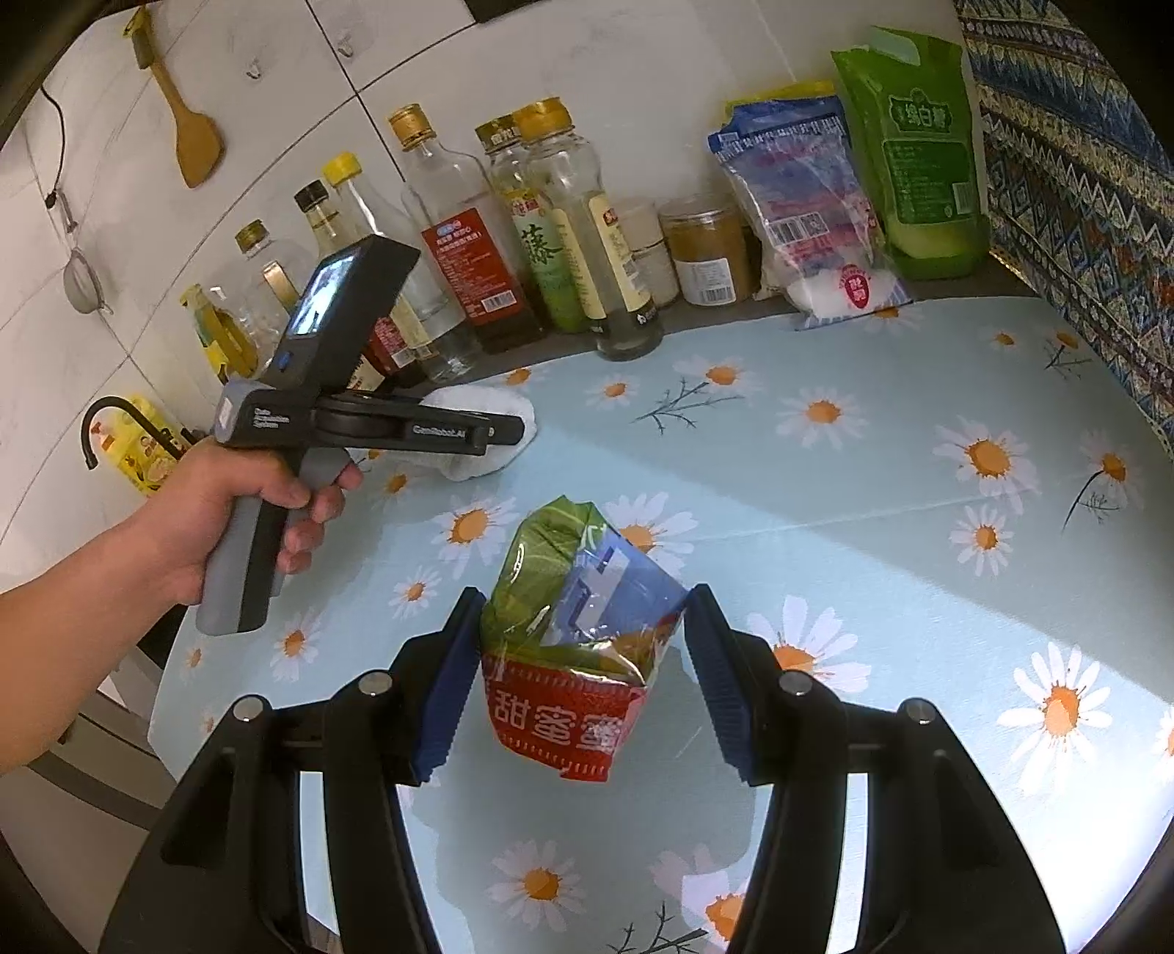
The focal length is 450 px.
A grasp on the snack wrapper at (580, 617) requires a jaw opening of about 0.05 m.
